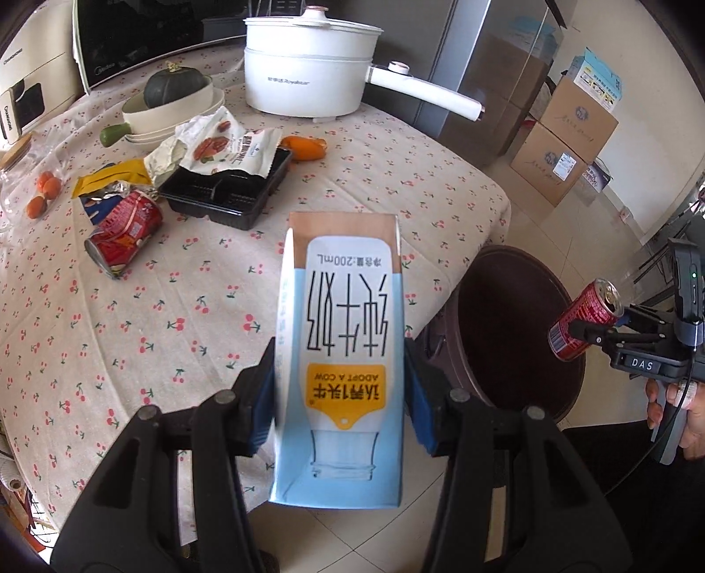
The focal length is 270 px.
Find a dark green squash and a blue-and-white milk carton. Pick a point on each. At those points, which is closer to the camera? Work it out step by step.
Dark green squash: pixel (174, 88), depth ≈ 25.7 cm
Blue-and-white milk carton: pixel (341, 352), depth ≈ 9.4 cm
Depths: 9.4 < 25.7
Closer: blue-and-white milk carton
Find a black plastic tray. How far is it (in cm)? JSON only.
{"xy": [224, 191], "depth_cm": 25.2}
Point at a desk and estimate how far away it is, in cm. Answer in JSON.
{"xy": [176, 287], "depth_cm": 21.0}
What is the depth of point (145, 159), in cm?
22.0
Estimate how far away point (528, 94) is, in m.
0.732
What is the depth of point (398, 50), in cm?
44.2
